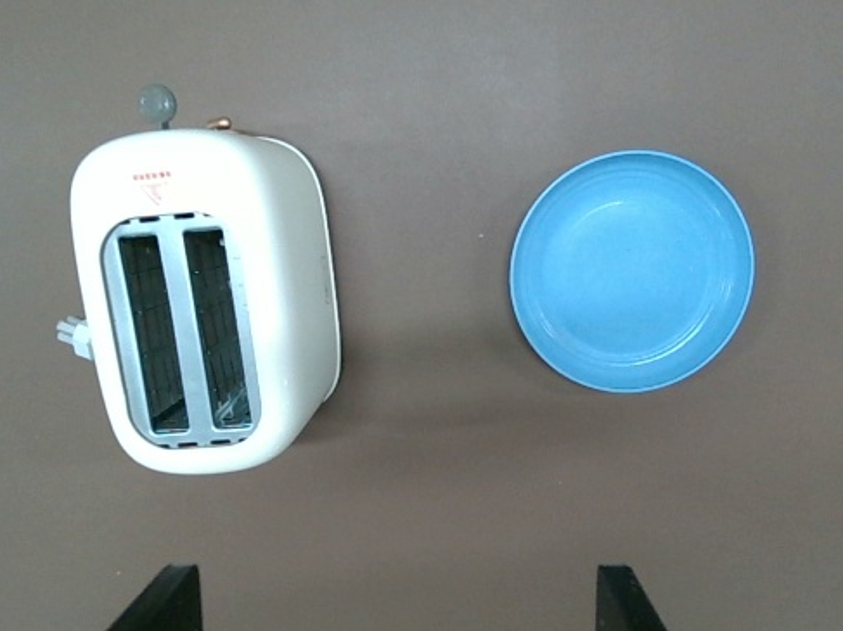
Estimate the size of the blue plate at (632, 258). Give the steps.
Physical span ≈ 19.6 cm
Edges: (511, 271), (753, 271)
Apparent span = 753 - 511 = 242 px
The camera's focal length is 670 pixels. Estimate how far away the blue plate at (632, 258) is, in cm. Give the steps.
Distance from the camera = focal length · physical span / apparent span = 670 · 19.6 / 242 = 54.3 cm
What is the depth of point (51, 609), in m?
0.643
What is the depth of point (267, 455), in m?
0.438
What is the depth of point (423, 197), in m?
0.558
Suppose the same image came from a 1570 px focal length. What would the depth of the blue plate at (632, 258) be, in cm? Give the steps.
Distance from the camera = focal length · physical span / apparent span = 1570 · 19.6 / 242 = 127.2 cm
